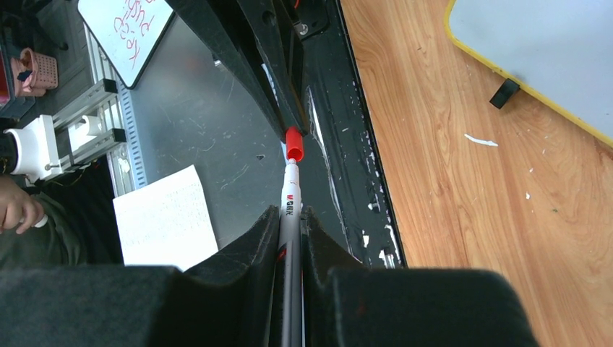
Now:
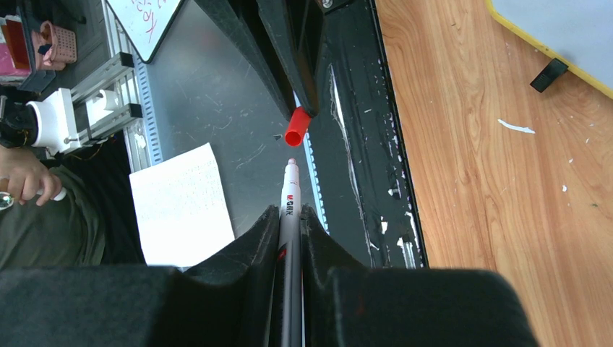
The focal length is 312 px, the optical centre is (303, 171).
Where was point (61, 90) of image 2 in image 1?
[42, 117]
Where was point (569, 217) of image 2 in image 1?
[534, 222]
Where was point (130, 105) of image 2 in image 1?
[114, 130]
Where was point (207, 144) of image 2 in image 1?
[191, 166]
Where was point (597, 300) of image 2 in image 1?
[564, 300]
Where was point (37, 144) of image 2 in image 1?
[16, 171]
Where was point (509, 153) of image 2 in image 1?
[476, 165]
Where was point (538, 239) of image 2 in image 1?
[509, 245]
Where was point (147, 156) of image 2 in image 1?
[131, 180]
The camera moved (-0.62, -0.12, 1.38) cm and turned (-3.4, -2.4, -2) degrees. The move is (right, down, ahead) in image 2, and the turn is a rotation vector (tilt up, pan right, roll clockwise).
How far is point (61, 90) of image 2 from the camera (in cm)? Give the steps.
Match in image 1: (42, 117)
Lens distortion: small
Corrected for the turn = (42, 117) rotated by (3.4, 2.4, 2) degrees = (63, 91)
Disparity in x = 63 − 61 = 2 px, too small to triangulate
Depth ≈ 77.2 cm
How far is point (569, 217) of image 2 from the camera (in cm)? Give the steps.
Match in image 1: (534, 222)
Lens distortion: small
Corrected for the turn = (534, 222) rotated by (3.4, 2.4, 2) degrees = (551, 213)
Disparity in x = 551 − 569 = -18 px
Pixels from centre = 551 − 303 = 248 px
Depth = (focal length × move right − pixels from centre × move ahead) / disparity = (312 × (-0.62) − 248 × 1.38) / (-18) = (-193.44 − 342.24) / (-18) = -535.68 / (-18) = 29.8 cm
